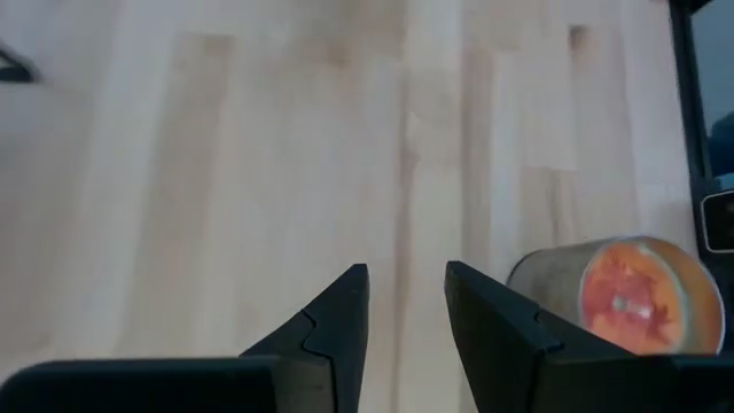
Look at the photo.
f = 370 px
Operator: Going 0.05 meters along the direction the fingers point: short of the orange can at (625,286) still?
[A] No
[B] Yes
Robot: B
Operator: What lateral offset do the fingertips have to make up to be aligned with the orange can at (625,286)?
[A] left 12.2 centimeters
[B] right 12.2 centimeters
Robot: B
